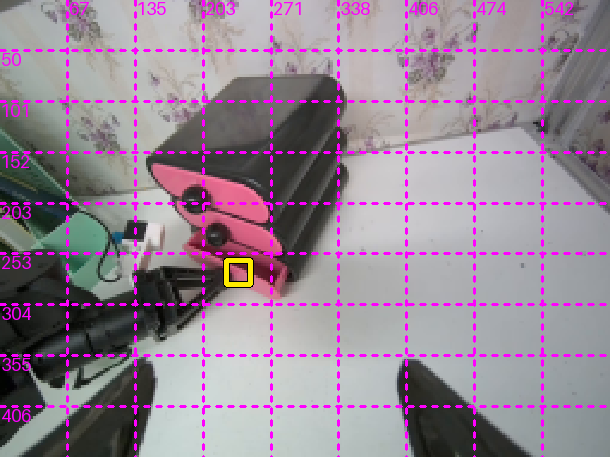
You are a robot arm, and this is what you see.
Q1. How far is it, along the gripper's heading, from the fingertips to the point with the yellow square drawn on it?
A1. 9.3 in

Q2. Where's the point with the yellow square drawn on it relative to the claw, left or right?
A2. left

